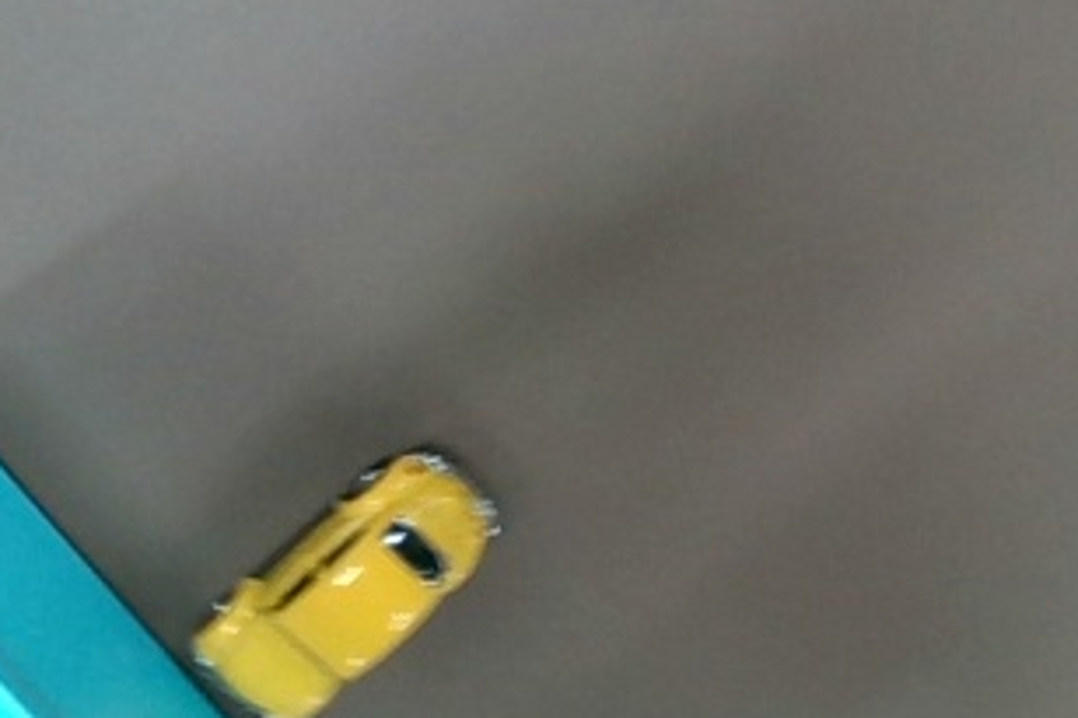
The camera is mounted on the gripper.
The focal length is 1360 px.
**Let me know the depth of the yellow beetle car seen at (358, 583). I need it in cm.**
43.2 cm or so.

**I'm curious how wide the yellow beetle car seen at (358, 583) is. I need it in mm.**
That'd be about 47 mm.

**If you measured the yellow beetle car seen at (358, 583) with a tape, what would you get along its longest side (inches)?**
About 4.1 in.

